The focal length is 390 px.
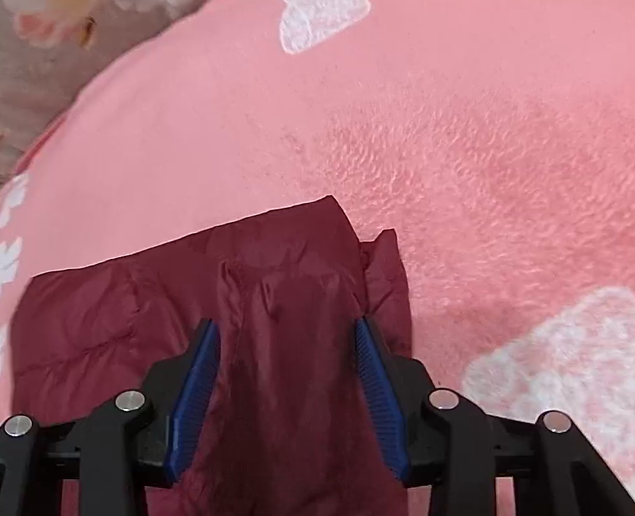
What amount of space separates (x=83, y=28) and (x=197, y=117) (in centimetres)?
30.5

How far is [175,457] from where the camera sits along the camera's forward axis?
66mm

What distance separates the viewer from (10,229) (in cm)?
49.1

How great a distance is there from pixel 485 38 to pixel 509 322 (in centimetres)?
22.7

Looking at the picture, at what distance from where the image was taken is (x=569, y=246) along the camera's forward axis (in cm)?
17.8

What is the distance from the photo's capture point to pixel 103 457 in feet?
0.191

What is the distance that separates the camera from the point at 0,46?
0.371 m

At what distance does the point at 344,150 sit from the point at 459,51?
0.421 ft

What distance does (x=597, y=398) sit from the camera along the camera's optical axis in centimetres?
14.3

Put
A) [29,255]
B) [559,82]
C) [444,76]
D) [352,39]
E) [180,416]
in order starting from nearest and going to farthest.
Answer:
[180,416] → [559,82] → [444,76] → [352,39] → [29,255]

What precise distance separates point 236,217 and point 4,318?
0.396 metres

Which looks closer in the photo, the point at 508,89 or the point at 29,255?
the point at 508,89

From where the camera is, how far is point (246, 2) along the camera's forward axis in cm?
45.7

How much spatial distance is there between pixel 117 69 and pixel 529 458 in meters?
0.659

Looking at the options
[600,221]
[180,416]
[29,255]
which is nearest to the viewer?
[180,416]

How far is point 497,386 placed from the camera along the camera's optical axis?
169 millimetres

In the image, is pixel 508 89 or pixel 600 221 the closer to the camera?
pixel 600 221

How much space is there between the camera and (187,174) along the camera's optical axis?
344mm

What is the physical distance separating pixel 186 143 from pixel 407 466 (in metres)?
0.366

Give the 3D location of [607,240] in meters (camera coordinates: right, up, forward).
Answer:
(0.157, 0.005, 0.168)

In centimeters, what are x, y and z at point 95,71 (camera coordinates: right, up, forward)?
(-36.6, 30.4, 52.0)

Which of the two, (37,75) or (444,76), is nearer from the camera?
(444,76)

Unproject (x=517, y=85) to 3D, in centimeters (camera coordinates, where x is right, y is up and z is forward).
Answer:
(14.4, 11.7, 23.2)
